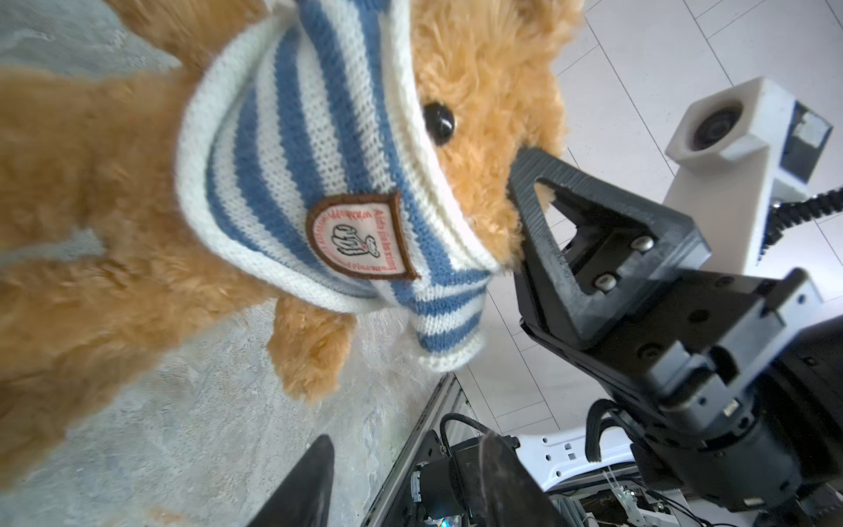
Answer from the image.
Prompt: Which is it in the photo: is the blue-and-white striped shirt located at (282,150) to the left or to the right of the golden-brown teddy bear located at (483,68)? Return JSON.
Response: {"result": "left"}

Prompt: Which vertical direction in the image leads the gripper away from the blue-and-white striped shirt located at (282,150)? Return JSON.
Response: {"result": "down"}

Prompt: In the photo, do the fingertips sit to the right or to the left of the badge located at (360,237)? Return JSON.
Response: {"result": "right"}

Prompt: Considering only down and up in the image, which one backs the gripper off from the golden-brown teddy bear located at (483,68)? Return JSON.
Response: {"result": "down"}

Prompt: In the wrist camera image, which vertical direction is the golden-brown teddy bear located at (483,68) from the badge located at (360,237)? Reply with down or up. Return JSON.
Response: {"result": "up"}

